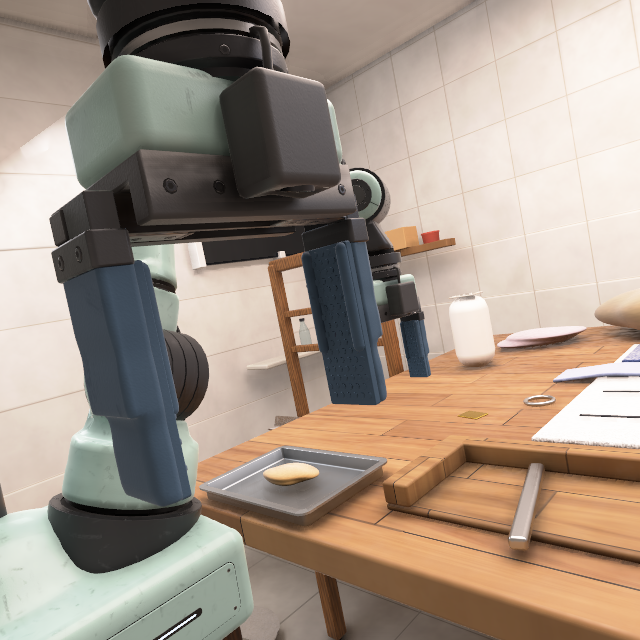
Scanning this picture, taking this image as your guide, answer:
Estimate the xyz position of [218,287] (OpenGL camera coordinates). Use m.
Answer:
(-0.529, 0.169, -2.580)

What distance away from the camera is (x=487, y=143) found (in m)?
2.64

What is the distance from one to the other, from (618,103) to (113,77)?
2652mm

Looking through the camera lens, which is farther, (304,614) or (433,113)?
(433,113)

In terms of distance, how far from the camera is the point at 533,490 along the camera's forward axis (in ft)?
2.39

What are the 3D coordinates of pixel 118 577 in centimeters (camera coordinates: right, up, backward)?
(-18.2, -23.3, -44.8)

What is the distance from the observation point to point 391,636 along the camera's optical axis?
5.146ft

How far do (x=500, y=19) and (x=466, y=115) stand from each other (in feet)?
1.51

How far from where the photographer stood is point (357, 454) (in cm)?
102.6

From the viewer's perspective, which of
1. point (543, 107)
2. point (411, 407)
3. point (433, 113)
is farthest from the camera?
point (433, 113)

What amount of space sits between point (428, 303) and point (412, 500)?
2.37 m

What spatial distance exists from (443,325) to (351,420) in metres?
1.77

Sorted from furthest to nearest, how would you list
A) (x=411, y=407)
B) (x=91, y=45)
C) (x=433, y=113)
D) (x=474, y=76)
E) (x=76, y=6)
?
(x=433, y=113)
(x=474, y=76)
(x=91, y=45)
(x=76, y=6)
(x=411, y=407)

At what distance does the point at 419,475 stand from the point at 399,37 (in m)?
2.72

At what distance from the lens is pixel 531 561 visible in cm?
61.1

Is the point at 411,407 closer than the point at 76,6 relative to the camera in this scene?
Yes

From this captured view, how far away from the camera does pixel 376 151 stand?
10.259 ft

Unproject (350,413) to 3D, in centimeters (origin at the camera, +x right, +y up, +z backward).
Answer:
(9.1, -28.0, -148.0)

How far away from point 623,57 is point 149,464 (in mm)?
2725

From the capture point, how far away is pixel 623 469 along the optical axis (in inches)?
28.96

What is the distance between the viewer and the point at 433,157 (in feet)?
9.41

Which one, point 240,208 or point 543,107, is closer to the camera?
point 240,208

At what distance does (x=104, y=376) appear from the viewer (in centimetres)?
15.0
